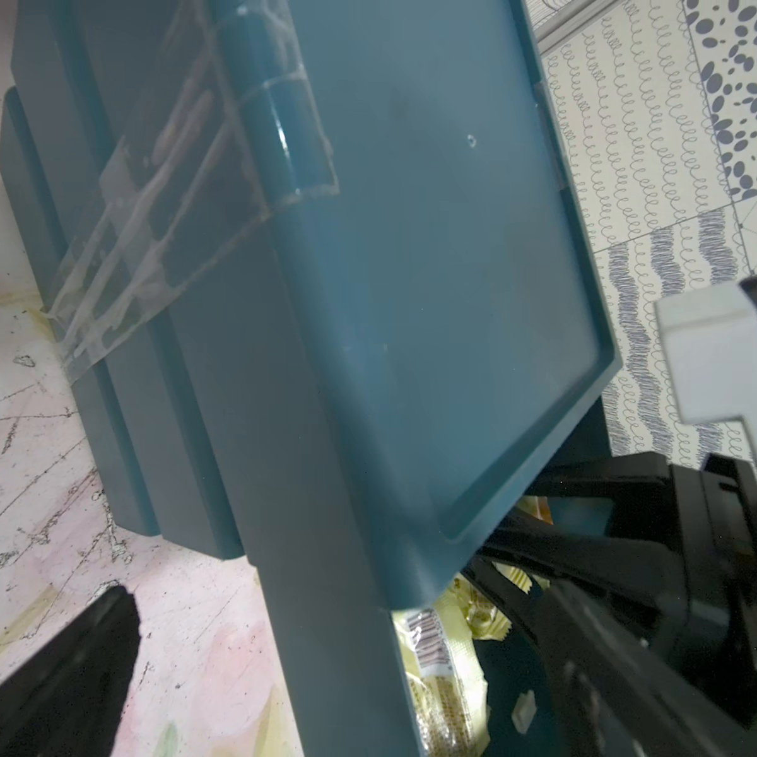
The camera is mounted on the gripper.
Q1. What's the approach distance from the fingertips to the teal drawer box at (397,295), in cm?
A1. 3.9 cm

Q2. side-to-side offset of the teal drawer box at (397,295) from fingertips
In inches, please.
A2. right by 0.6 in

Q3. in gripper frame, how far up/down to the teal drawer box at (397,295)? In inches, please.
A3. up by 2.2 in

